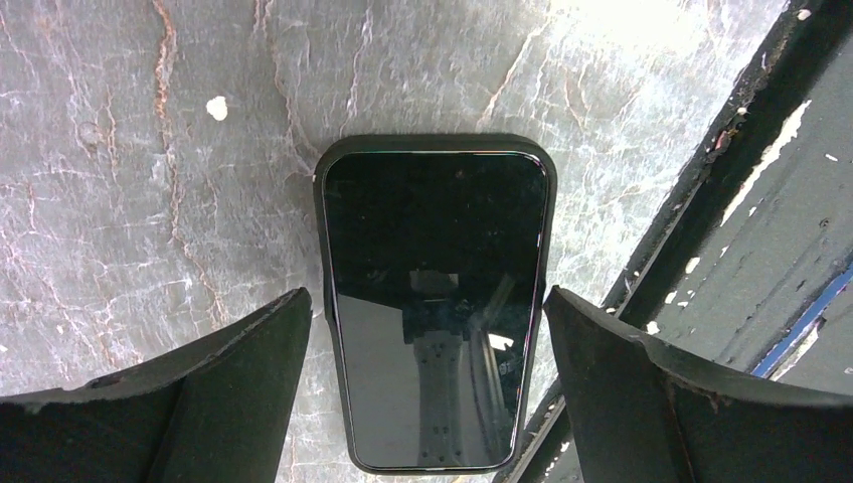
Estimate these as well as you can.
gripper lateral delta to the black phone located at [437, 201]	right: 3 mm
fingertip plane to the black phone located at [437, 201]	16 mm
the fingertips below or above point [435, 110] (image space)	below
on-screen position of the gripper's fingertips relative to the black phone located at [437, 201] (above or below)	below
